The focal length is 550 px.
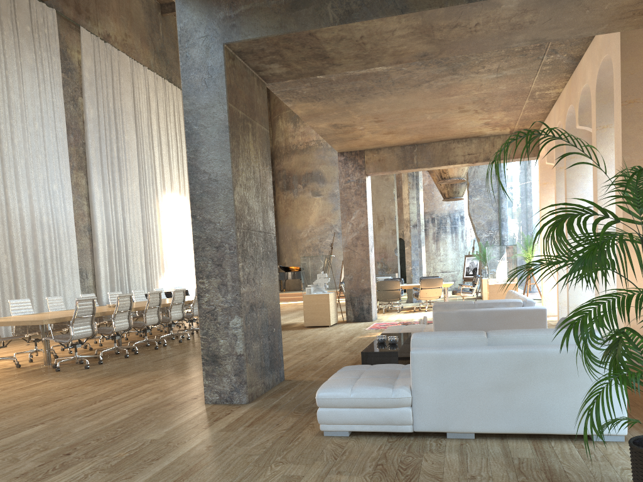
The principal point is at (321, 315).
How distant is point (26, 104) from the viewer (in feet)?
45.5

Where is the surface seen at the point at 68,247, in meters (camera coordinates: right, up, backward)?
(-6.95, 1.87, -15.18)

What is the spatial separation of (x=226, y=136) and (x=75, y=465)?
9.95 ft

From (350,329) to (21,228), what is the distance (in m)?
8.63

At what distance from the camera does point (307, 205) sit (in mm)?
26470

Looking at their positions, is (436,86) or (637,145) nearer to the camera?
(637,145)

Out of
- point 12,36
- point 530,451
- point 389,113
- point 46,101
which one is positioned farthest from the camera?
point 46,101

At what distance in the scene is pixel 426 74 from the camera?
7.70 meters

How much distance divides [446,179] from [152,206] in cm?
1009

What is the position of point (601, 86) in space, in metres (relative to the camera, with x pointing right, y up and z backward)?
(3.41, 2.78, -6.72)

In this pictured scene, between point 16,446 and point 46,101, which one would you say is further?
point 46,101

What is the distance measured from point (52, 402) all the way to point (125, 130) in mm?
14503

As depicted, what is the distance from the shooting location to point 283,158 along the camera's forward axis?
2703 cm

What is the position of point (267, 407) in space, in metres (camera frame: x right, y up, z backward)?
(-0.48, -0.83, -4.98)

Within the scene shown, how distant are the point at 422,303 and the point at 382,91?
854 centimetres

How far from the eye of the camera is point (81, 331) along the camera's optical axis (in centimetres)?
800

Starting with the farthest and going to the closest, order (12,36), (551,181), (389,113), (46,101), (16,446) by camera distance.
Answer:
(46,101)
(12,36)
(551,181)
(389,113)
(16,446)

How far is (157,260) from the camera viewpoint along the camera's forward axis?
1960cm

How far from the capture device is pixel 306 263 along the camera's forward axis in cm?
3915

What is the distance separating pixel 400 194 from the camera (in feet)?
84.8

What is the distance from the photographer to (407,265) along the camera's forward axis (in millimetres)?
18405

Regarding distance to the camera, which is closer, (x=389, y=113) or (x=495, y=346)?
(x=495, y=346)

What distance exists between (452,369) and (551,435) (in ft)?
2.65
